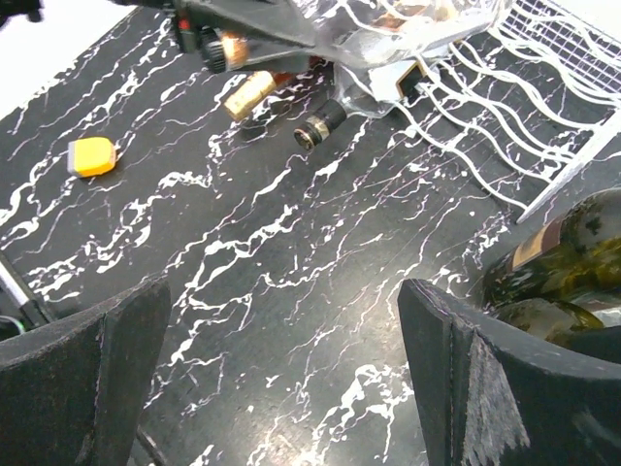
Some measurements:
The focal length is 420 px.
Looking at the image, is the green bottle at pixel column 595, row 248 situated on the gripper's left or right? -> Right
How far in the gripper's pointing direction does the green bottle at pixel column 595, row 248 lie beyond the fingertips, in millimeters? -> 75mm
